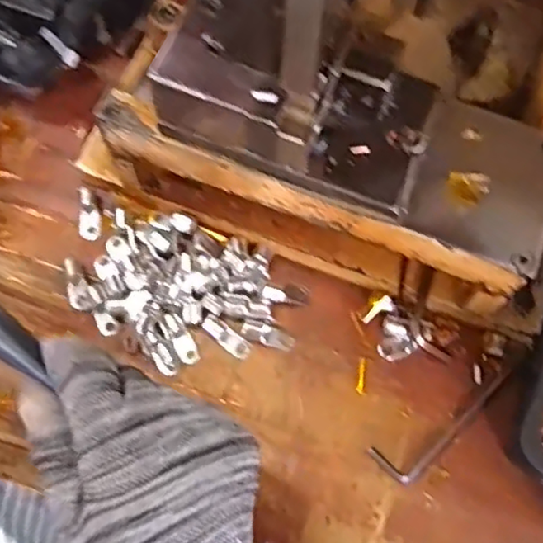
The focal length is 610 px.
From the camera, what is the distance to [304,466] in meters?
0.34

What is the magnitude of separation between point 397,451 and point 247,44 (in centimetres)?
23.4

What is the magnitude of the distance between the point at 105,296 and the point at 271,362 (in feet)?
0.35

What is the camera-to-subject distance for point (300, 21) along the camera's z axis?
22.6cm

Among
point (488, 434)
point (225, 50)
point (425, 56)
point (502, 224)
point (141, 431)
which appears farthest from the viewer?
point (425, 56)

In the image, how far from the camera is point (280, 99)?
28.9cm

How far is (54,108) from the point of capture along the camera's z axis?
0.44 m

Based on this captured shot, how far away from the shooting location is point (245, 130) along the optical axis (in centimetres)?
30.2

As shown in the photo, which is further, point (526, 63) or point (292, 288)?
point (526, 63)

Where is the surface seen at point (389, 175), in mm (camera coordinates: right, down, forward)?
(59, -47, 312)

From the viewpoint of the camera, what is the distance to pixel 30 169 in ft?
1.38

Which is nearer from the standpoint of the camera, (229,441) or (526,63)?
(229,441)

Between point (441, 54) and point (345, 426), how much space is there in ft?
0.88

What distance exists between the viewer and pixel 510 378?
36.2cm

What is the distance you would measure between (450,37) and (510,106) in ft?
0.22

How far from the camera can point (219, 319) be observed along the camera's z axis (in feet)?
1.21

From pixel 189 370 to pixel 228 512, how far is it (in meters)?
0.14

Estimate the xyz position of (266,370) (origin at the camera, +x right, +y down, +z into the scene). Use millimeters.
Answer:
(-3, 61, 365)

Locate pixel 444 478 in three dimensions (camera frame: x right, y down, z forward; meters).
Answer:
(0.100, 0.119, 0.341)

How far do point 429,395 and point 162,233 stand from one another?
19.2 cm

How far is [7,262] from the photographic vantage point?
39.0cm

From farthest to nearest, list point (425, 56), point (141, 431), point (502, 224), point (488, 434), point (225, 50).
1. point (425, 56)
2. point (488, 434)
3. point (502, 224)
4. point (225, 50)
5. point (141, 431)

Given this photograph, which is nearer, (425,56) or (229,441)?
(229,441)
